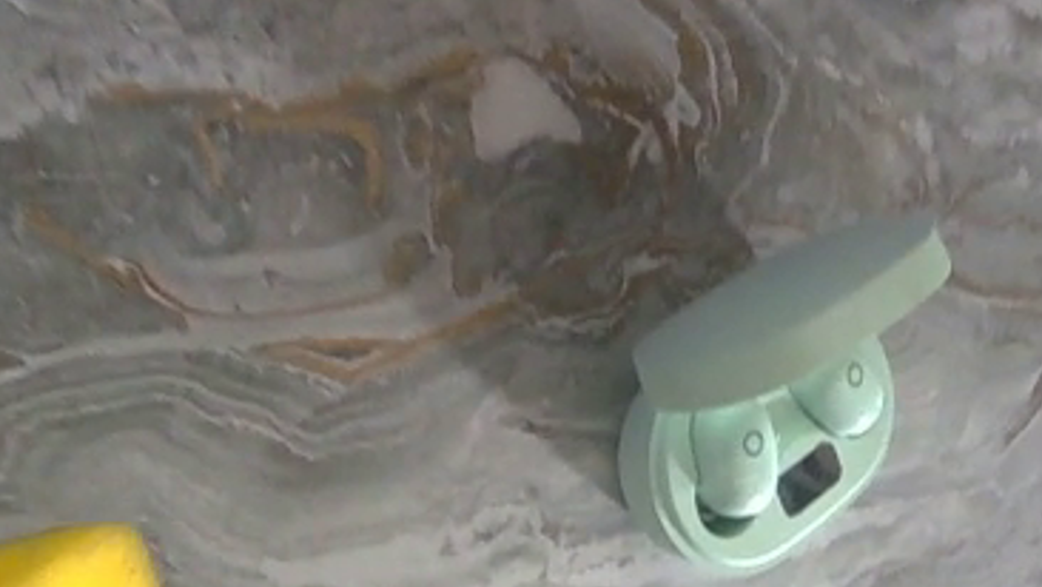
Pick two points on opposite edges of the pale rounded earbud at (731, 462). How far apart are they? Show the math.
Physical size ≈ 1.5 cm
Opposite edges: (694, 466), (779, 457)
Size in the image = √((779 − 694)² + (466 − 457)²) = 85 px
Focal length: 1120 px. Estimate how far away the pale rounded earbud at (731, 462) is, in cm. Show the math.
Distance from the camera = focal length × physical size ÷ size in the image = 1120 × 1.5 ÷ 85 = 19.8 cm
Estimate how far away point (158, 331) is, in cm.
16.1
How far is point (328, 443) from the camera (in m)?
0.17
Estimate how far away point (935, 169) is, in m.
0.26
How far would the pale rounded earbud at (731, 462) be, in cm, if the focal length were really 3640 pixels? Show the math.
Distance from the camera = focal length × physical size ÷ size in the image = 3640 × 1.5 ÷ 85 = 64.2 cm
